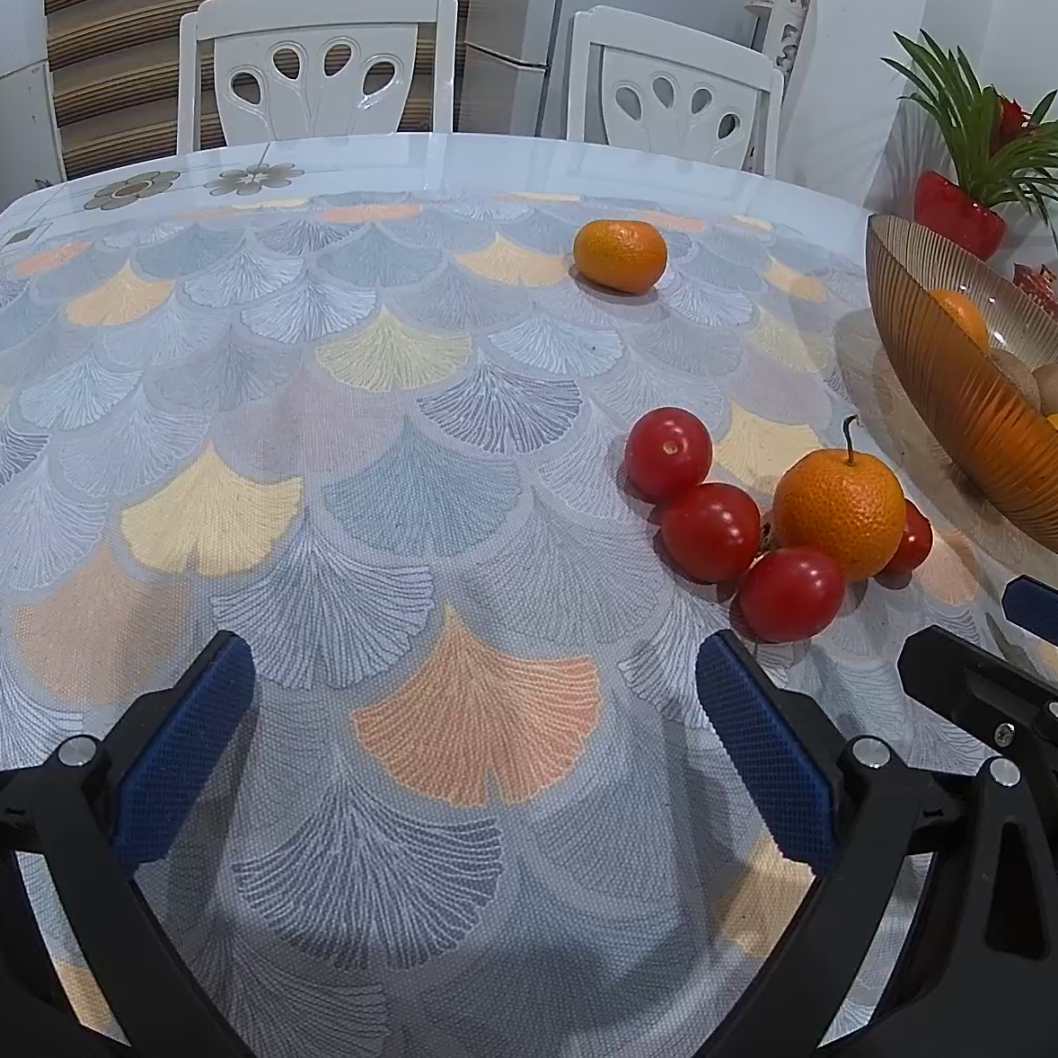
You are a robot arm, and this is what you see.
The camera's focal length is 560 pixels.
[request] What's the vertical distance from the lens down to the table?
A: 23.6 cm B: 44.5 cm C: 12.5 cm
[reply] C: 12.5 cm
